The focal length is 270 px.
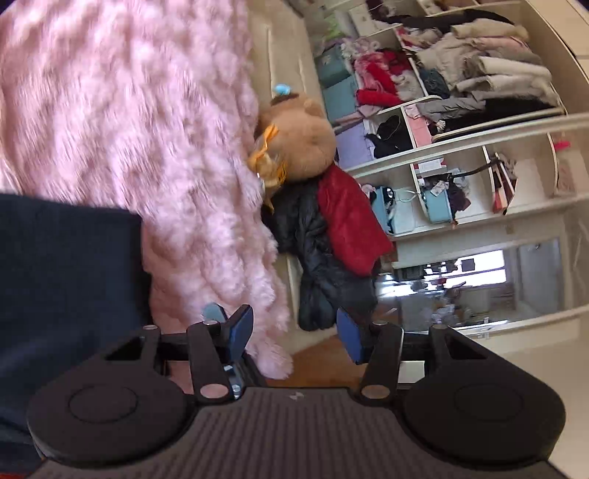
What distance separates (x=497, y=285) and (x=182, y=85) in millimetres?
2928

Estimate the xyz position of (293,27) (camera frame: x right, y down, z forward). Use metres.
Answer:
(-0.008, -0.828, 0.800)

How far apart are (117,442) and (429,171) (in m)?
1.769

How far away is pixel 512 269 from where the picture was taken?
2096 mm

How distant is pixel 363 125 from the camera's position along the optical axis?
5.323ft

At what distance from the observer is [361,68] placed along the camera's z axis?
5.358 feet

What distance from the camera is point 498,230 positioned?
6.628 feet

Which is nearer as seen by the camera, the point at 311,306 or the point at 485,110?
the point at 311,306

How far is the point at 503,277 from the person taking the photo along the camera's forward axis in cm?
215.7

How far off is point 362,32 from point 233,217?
2304 millimetres

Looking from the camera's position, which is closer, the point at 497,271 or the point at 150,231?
the point at 150,231

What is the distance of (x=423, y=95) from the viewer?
145.0cm

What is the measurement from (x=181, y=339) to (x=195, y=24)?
43.7 centimetres

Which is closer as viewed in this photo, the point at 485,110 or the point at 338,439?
the point at 338,439

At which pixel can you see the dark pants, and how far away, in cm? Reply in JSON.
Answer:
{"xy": [66, 280], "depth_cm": 16.5}

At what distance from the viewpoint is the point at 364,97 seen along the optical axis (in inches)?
60.66

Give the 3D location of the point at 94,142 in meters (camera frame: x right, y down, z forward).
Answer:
(-0.189, -0.098, 0.195)

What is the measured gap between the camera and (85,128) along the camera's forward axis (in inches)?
7.27
